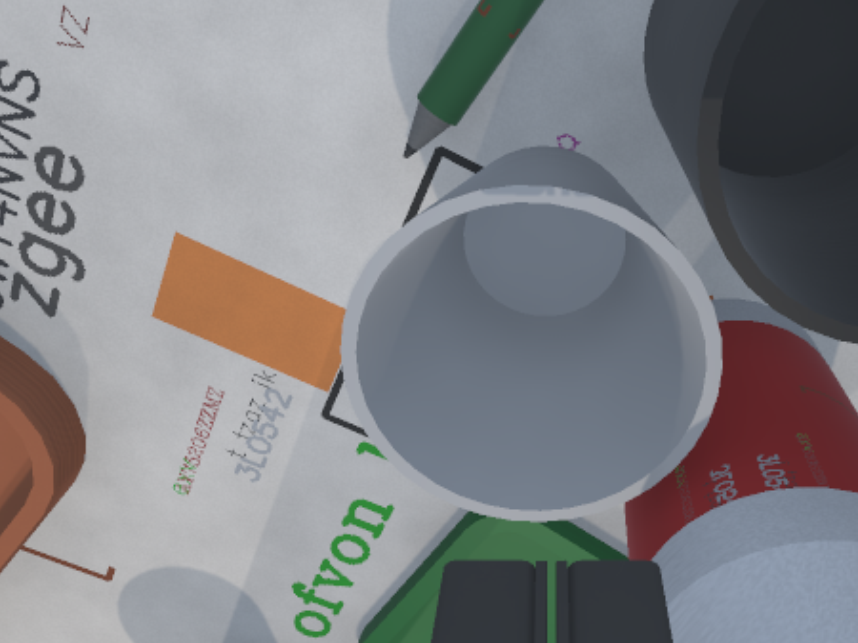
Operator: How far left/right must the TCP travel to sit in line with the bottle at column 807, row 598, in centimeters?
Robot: right by 4.3
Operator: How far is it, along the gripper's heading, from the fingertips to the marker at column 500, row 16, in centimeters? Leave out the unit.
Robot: 12.7
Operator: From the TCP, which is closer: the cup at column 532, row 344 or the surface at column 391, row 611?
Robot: cup at column 532, row 344
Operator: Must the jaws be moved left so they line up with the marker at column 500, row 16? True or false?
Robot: True
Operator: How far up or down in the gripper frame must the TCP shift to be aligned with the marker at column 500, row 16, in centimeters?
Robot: up by 5.5
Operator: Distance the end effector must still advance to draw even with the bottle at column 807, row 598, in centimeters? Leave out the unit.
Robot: 2.4
